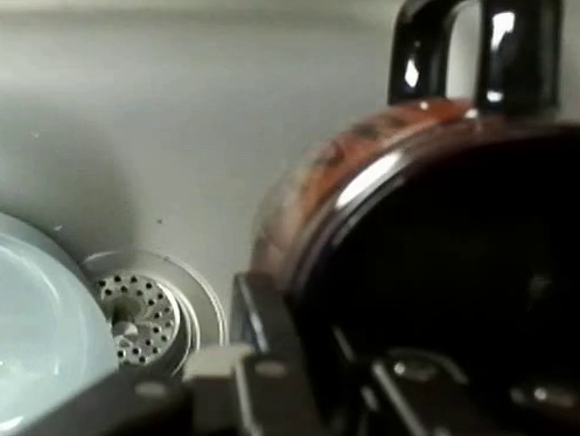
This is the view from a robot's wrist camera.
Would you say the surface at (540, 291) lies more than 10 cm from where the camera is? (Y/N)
Y.
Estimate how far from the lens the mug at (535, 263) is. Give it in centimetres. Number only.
20.0
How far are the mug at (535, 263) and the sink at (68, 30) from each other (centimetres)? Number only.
29.0
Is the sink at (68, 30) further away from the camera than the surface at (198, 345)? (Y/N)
N.
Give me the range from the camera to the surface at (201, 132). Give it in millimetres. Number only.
452
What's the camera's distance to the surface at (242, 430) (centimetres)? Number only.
10.9
